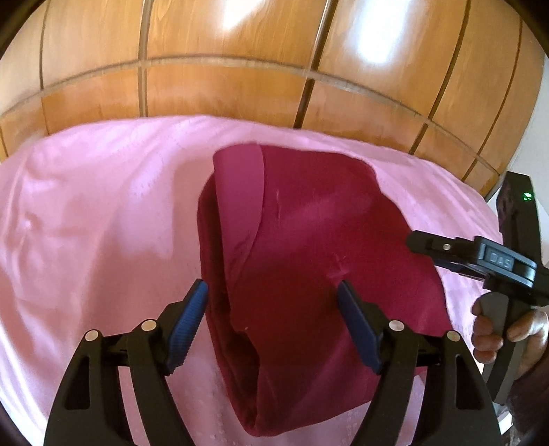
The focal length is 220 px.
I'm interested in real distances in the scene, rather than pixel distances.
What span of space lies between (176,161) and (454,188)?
2.471 feet

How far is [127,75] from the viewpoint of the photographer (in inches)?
12.79

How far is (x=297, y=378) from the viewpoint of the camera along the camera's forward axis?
0.092 meters

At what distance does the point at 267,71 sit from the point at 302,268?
1.489 ft

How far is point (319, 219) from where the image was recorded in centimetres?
17.0

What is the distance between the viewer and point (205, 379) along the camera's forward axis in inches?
4.32

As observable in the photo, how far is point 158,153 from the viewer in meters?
0.274

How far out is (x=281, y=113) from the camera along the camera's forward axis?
1.584 feet

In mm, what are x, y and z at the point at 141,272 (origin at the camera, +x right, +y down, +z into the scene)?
(-111, 41, 152)

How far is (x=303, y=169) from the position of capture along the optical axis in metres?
0.197

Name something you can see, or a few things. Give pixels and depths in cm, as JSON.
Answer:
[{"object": "folded maroon garment", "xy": [308, 267], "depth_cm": 14.1}, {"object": "pink bedspread", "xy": [99, 222], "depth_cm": 17.2}]

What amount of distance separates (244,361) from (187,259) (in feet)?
0.333

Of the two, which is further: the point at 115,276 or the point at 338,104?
the point at 338,104

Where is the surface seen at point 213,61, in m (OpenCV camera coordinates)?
(-0.134, -0.355, 0.360)

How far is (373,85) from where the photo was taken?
0.425 metres

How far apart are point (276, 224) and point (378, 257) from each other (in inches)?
3.31

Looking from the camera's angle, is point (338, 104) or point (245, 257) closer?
point (245, 257)

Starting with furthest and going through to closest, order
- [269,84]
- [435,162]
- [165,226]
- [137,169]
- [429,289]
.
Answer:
[435,162]
[269,84]
[137,169]
[165,226]
[429,289]
